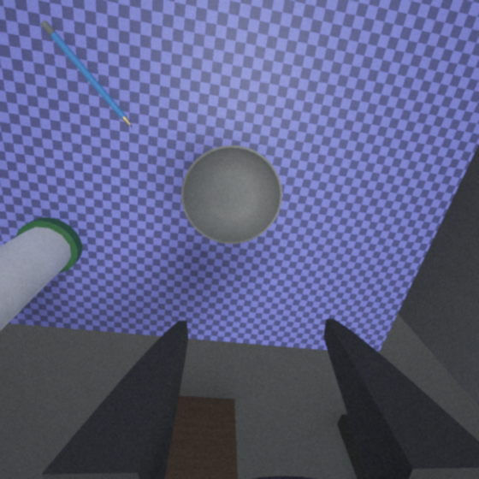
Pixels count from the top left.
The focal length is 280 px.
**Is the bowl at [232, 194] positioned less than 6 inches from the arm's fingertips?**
no

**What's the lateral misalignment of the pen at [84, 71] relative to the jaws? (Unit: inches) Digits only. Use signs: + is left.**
7.9

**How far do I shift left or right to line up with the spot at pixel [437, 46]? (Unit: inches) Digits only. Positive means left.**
-9.9

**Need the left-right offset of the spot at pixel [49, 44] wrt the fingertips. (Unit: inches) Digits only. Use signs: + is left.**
9.4

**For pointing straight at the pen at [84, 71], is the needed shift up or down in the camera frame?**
up

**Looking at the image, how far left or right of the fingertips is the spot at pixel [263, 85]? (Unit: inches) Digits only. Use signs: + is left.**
-1.0

